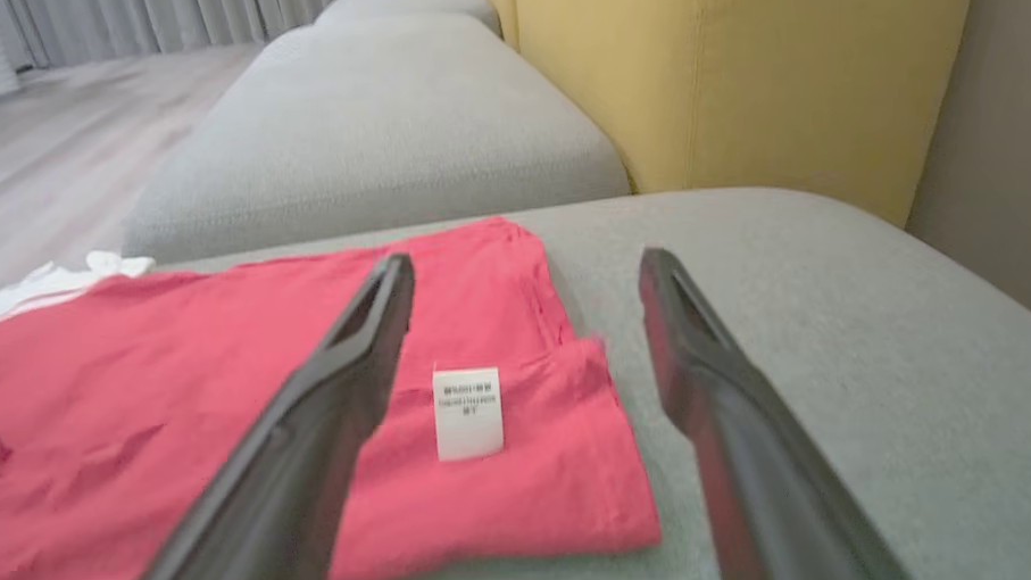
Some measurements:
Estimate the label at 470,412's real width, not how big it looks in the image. about 2.6 cm
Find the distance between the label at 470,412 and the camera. about 21.4 cm
